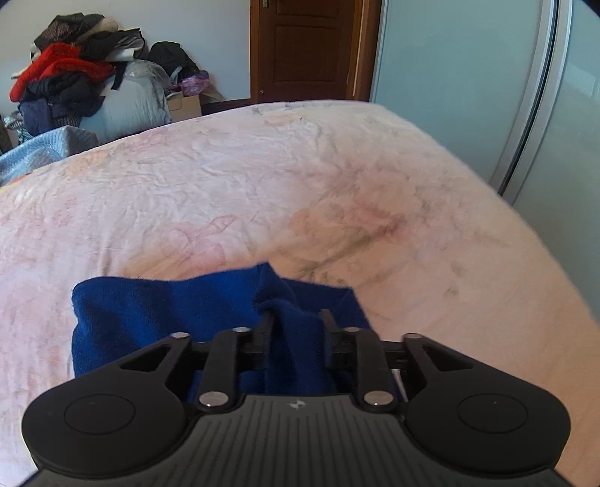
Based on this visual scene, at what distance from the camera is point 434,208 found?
1.032ft

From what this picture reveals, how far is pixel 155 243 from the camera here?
0.269 m

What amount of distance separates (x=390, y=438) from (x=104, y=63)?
1.899m

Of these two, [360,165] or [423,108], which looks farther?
[423,108]

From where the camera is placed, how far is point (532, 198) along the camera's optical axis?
1.716ft

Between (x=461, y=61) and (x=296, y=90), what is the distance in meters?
1.654

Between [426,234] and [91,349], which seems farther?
[426,234]

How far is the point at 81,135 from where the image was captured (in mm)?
598

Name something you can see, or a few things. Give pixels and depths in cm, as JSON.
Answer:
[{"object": "pink bedsheet", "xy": [300, 169], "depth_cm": 36.3}]

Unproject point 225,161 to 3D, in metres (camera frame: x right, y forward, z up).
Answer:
(-0.101, 0.376, 0.123)

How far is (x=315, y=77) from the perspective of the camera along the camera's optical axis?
1980 mm

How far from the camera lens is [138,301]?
0.177m

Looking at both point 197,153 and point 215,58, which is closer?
point 197,153

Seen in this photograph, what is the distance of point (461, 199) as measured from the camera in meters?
0.331

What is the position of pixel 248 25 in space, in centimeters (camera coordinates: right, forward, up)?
(-35.5, 157.0, 164.4)

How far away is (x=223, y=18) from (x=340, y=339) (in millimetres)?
2238

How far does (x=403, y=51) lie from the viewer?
83.1 centimetres

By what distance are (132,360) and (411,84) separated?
3.737 ft
